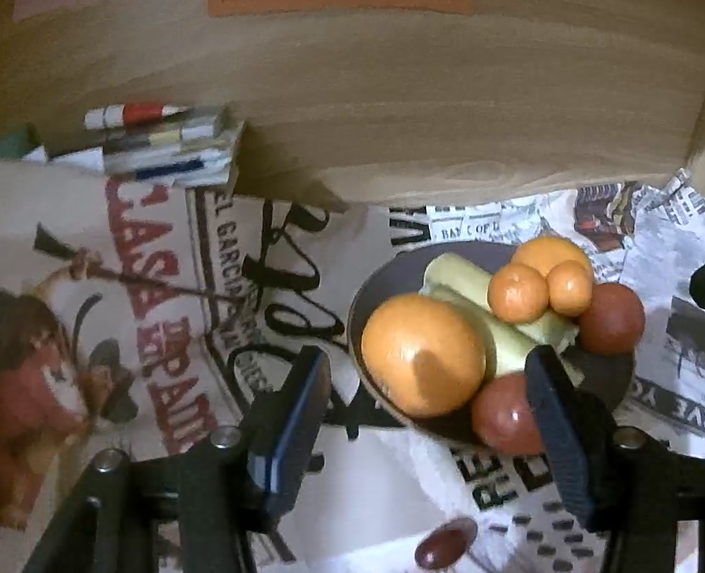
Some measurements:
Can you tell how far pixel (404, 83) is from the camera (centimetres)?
Close to 31.4 cm.
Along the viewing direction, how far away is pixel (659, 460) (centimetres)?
Around 5.9 cm.
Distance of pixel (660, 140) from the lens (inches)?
14.6 in.
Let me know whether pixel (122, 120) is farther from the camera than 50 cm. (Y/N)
N.
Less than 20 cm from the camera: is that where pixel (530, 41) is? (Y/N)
N.
